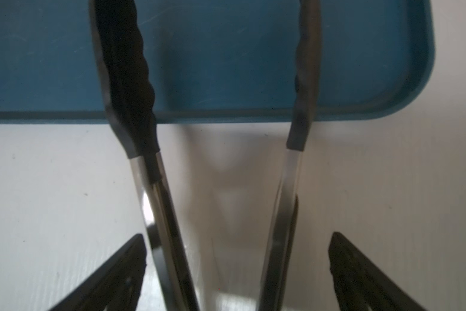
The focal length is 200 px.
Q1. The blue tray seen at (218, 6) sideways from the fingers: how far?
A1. 1.2 centimeters to the left

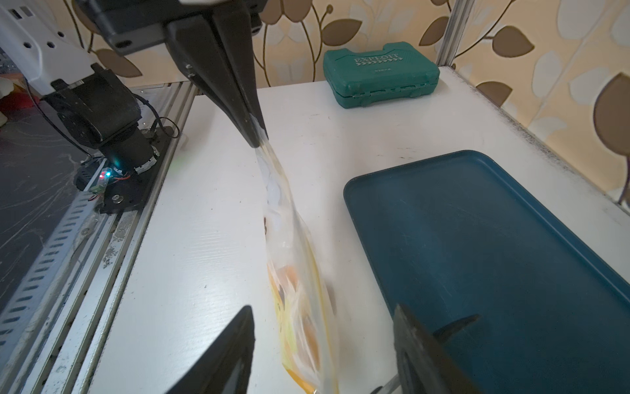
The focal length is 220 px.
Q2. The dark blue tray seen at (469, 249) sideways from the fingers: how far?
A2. 19.0 centimeters to the right

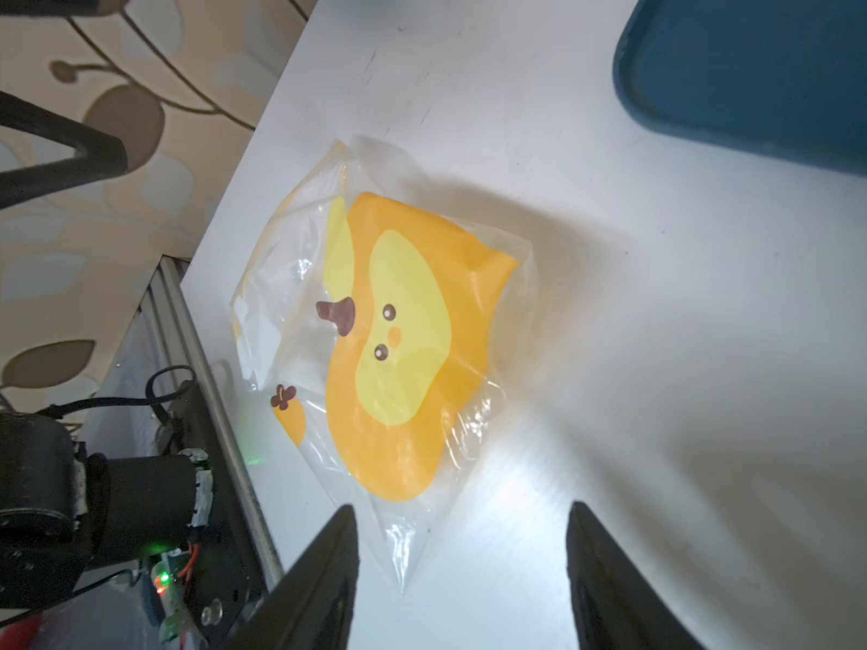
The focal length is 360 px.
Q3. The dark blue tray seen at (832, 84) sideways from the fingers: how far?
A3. 12.1 centimeters to the right

